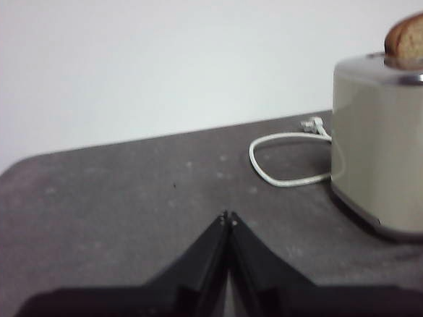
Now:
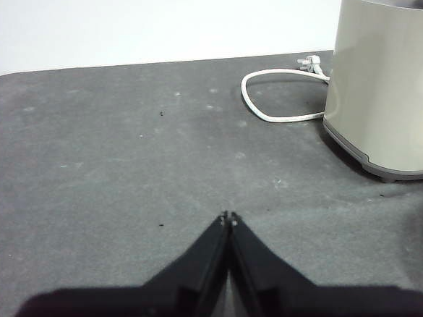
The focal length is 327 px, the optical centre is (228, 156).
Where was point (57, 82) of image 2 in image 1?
[76, 161]
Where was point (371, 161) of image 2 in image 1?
[382, 223]
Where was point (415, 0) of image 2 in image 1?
[399, 78]
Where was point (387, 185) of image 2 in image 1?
[402, 247]
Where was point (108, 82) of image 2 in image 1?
[123, 158]
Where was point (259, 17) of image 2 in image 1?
[260, 86]
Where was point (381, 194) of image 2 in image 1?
[396, 257]
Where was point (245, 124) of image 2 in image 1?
[256, 190]
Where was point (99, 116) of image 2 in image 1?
[116, 192]
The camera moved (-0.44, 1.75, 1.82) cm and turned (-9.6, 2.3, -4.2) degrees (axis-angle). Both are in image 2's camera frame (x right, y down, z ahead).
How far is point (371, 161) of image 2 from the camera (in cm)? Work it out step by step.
In image 1: (382, 223)
Lens distortion: small
With the camera's turn undone = (382, 223) rotated by (9.6, -2.3, 4.2) degrees = (360, 177)
Parallax in y = 177 − 161 = 16 px
Pixels from centre = 177 − 156 = 21 px
Depth = (focal length × move down − pixels from centre × move ahead) ÷ parallax = (327 × 1.75 − 21 × 1.82) ÷ 16 = (572.25 − 38.22) ÷ 16 = 534.03 ÷ 16 = 33.4 cm
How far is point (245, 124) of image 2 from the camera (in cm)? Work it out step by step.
In image 1: (256, 190)
Lens distortion: small
With the camera's turn undone = (256, 190) rotated by (9.6, -2.3, 4.2) degrees = (242, 137)
Parallax in y = 137 − 124 = 13 px
Pixels from centre = 137 − 156 = -19 px
Depth = (focal length × move down − pixels from centre × move ahead) ÷ parallax = (327 × 1.75 − (-19) × 1.82) ÷ 13 = (572.25 − (-34.58)) ÷ 13 = 606.83 ÷ 13 = 46.7 cm
